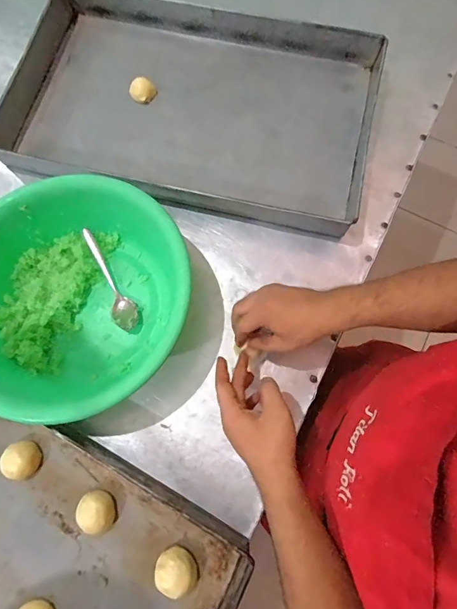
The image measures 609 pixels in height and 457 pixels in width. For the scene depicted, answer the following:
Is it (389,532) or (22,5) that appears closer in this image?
(389,532)

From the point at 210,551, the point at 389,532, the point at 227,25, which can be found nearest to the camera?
the point at 389,532

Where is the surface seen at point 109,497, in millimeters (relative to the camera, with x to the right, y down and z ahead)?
(-156, 252, 494)

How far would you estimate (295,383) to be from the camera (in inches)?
21.01

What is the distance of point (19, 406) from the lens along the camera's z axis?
0.43 m

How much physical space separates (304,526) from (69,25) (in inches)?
34.10

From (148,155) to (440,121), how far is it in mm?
1484

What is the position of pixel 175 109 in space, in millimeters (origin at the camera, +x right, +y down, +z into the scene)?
(-92, -341, 626)

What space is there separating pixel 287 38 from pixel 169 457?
72.2cm

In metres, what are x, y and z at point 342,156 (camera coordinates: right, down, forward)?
(0.197, -0.255, 0.618)

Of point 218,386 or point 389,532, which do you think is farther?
point 218,386

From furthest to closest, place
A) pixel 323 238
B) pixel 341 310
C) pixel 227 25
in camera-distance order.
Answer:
pixel 227 25
pixel 323 238
pixel 341 310

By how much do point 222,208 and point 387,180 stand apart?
11.19 inches

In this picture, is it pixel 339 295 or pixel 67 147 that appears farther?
pixel 67 147

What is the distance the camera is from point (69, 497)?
0.50m

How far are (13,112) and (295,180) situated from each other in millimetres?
480

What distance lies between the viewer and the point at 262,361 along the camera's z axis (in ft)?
1.77

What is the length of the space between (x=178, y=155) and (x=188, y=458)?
0.48 meters

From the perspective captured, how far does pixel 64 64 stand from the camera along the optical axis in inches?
26.66

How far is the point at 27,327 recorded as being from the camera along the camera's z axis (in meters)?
0.52

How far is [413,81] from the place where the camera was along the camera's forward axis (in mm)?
660

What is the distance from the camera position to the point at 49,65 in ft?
2.11

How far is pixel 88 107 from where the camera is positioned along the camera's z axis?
0.65 metres
